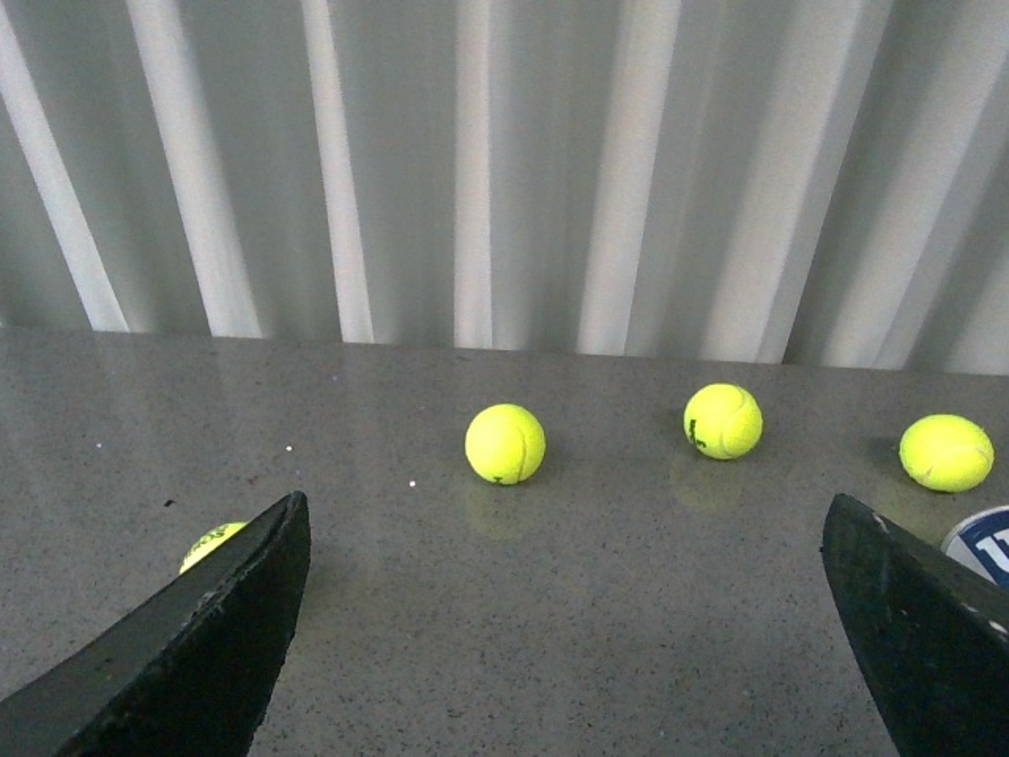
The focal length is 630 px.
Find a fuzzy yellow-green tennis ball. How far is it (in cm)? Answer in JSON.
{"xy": [948, 453], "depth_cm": 53.1}
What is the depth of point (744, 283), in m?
0.706
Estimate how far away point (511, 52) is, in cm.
57.5
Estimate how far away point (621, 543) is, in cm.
48.5
